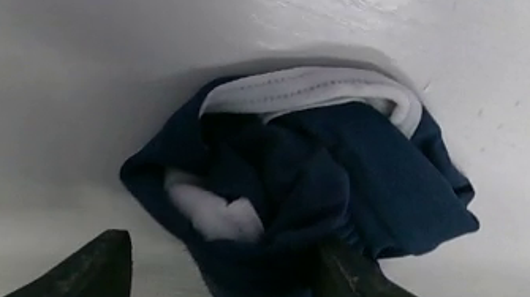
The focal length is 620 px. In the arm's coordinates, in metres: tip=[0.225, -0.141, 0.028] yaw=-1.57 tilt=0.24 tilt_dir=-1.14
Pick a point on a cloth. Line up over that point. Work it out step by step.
Cloth: pixel (325, 172)
Spot straight below the gripper: (219, 241)
Offset right in the image ≈ 0.025 m
Offset up in the image ≈ 0.017 m
Image right, in the arm's axes = (cos(yaw), sin(yaw)) = (cos(-1.57), sin(-1.57)) = (0.001, -1.000)
Image up, in the arm's axes = (-sin(yaw), cos(yaw)) = (1.000, 0.001)
Move = offset right · image right + offset up · image up = 0.025 · (0.001, -1.000) + 0.017 · (1.000, 0.001) = (0.017, -0.025) m
Goal = tip + move = (0.225, -0.141) + (0.017, -0.025) = (0.242, -0.166) m
Distance to move = √(0.017² + (-0.025)²) = 0.030 m
Lined up before moving (within 0.02 m)? 0.030 ≥ 0.02, so no
